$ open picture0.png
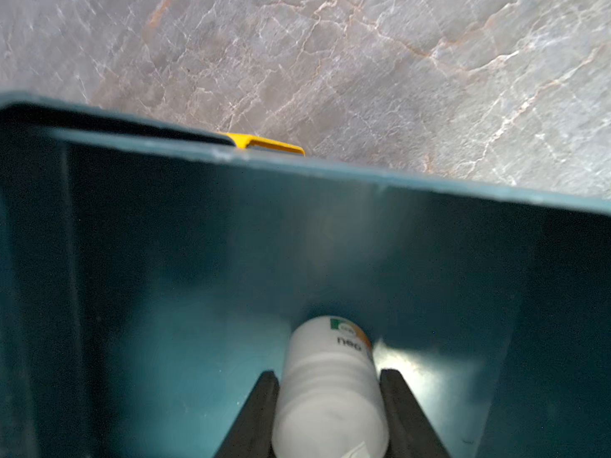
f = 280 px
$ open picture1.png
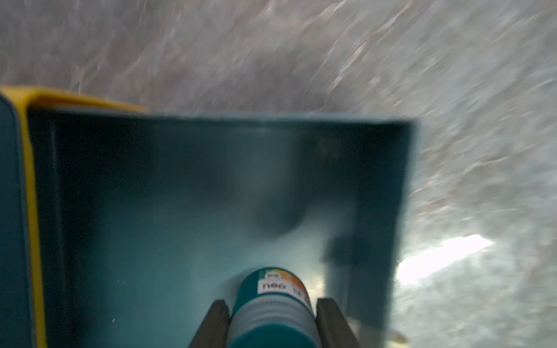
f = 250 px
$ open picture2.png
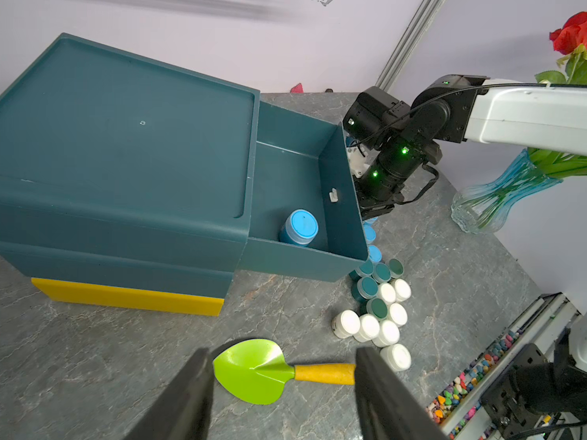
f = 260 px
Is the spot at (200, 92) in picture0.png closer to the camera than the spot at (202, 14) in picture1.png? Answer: no
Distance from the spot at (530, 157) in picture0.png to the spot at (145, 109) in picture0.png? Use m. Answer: about 0.257 meters
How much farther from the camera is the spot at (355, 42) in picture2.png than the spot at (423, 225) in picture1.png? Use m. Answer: 0.603 meters
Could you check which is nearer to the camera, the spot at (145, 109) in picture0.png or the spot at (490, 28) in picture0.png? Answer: the spot at (490, 28) in picture0.png
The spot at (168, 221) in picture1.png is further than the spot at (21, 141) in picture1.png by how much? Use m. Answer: about 0.079 meters
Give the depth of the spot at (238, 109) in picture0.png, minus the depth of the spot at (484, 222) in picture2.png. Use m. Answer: -0.467 meters
